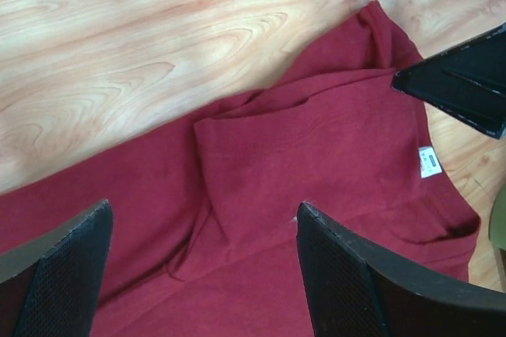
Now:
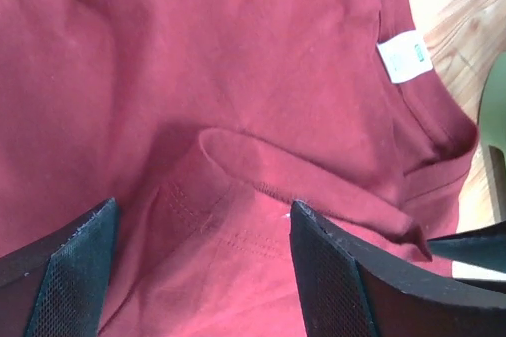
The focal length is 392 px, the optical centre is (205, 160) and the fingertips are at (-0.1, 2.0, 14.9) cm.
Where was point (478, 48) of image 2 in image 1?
[488, 176]
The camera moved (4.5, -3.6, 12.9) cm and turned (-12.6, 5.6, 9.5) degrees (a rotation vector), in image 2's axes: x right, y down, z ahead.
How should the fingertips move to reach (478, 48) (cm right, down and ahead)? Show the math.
In image 1: (488, 176)
Lens distortion: small
Without the rotation = (488, 176) rotated by (12.6, -5.6, -9.5) degrees = (432, 48)
Shift in x = 432 - 478 = -46 px
Pixels from centre = 432 - 205 = 227 px
Depth = (focal length * move right - pixels from centre * move ahead) / shift = (392 * 4.5 - 227 * 12.9) / (-46) = (1764 - 2928.3) / (-46) = -1164.3 / (-46) = 25.3 cm
Right of the camera ≈ 17.9 cm
Down from the camera ≈ -7.4 cm
From the fingertips = (right, down, depth) - fingertips = (17.9, -7.4, 25.3) - (-0.1, 2.0, 14.9) = (18.0, -9.4, 10.4) cm
If I closed now, would that point be between the fingertips? no
